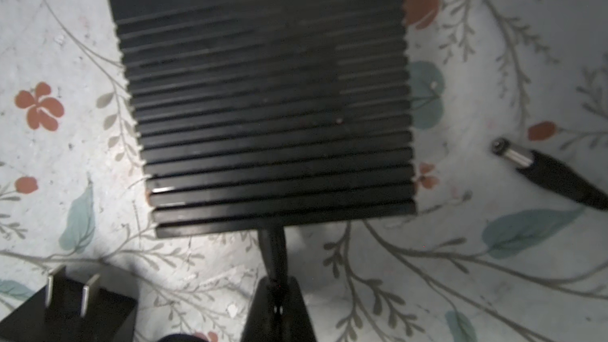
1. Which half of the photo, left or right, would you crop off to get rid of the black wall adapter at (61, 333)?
Left
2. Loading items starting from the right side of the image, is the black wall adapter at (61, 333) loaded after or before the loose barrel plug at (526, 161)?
After
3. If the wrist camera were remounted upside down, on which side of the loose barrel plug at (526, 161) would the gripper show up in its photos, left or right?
Right
